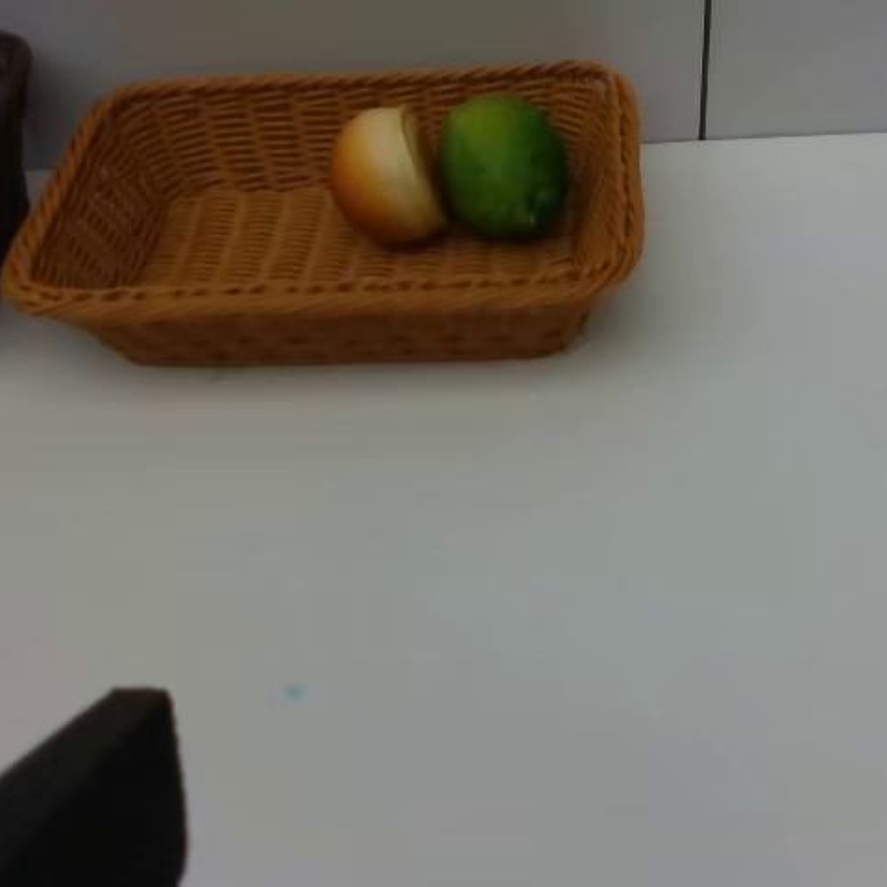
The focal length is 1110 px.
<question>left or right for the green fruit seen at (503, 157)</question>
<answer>Left.</answer>
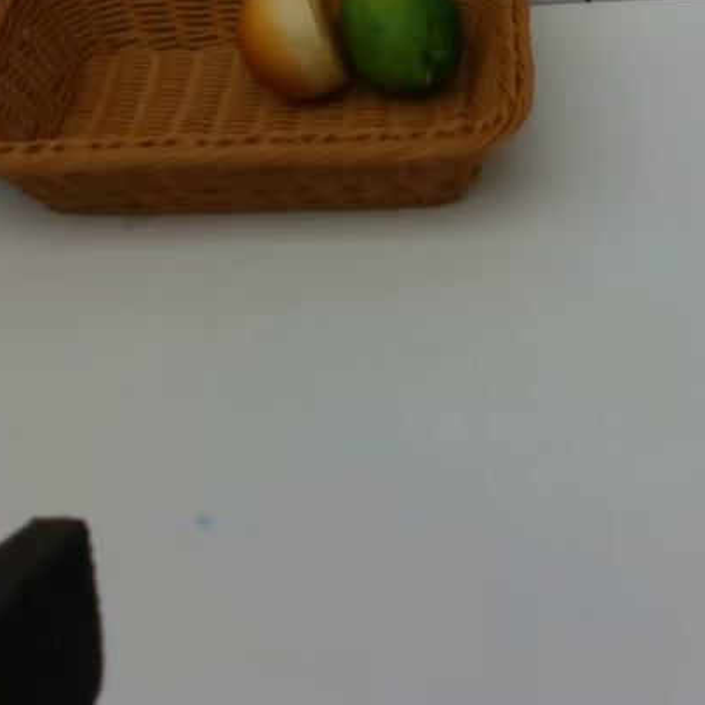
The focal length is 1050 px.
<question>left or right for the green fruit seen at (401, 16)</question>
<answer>Left.</answer>
